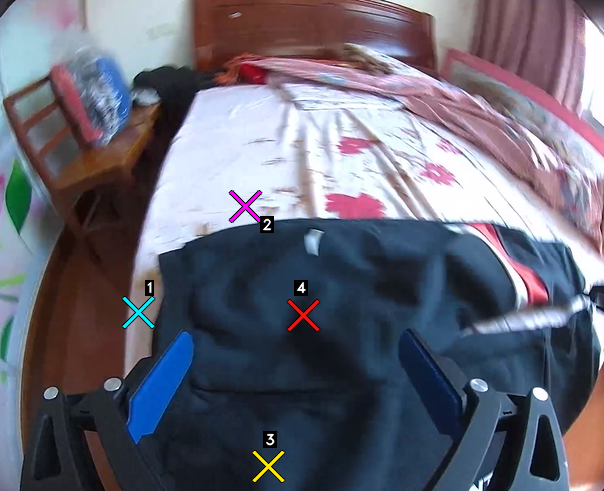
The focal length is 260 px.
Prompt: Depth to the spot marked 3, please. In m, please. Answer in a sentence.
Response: The spot marked 3 appears at a camera distance of 0.136 m.

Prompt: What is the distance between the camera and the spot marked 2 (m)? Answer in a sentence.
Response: The camera is separated from the spot marked 2 by 0.407 m.

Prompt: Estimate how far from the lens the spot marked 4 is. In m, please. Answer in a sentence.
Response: Along the camera's viewing axis, the spot marked 4 is 0.251 m out.

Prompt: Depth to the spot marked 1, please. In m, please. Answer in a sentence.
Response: The spot marked 1 sits 0.266 m from the camera.

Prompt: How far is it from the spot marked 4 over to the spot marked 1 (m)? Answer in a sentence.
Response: The straight-line distance between the spot marked 4 and the spot marked 1 is 0.209 m.

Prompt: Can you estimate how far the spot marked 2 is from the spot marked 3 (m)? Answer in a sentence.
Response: In the real scene, the spot marked 3 and the spot marked 2 are separated by 0.361 m, point to point.

